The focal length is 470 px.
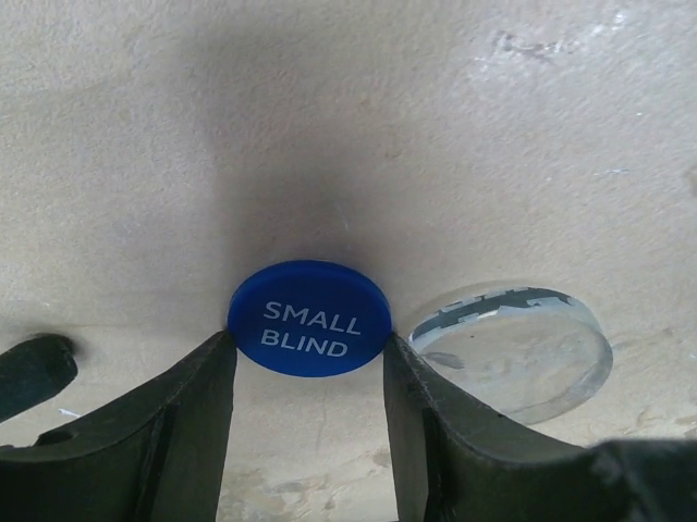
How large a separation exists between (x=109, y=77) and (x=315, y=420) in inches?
5.40

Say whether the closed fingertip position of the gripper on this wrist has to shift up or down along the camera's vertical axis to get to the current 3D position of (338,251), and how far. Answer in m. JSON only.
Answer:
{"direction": "up", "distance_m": 0.028}

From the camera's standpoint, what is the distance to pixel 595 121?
10.1 cm

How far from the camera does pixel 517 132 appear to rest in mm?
102

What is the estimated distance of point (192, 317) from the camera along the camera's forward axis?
142mm

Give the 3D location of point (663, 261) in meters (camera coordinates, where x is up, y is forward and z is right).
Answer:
(0.000, 0.126, 0.084)

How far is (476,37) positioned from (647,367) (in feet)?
0.419

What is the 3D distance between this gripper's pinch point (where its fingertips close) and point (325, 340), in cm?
1.0

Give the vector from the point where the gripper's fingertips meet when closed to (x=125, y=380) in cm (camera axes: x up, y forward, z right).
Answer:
(-1.7, 1.7, -6.8)

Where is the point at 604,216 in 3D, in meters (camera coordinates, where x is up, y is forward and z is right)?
(0.011, 0.117, 0.063)

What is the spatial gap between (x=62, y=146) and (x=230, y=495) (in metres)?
0.192

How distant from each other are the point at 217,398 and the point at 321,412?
0.072m

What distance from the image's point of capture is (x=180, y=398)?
8.9 cm

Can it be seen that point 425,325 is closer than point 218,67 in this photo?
No

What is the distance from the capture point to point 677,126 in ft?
0.333

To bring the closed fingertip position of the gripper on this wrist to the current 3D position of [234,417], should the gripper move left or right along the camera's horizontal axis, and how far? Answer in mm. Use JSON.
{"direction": "left", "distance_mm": 32}

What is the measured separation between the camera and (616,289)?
133 mm

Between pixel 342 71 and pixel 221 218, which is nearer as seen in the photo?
pixel 342 71

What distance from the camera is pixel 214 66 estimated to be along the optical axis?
9.3cm

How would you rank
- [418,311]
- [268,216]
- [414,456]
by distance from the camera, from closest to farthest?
[414,456] < [268,216] < [418,311]

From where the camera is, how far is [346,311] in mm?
133

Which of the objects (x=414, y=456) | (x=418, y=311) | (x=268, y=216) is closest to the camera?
(x=414, y=456)

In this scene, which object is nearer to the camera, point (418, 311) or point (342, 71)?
point (342, 71)

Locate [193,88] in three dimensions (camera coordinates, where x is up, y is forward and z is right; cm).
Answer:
(3.6, 9.6, -3.2)

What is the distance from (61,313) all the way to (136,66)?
87 millimetres

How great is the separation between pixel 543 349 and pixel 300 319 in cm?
7.7

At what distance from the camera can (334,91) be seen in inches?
3.80
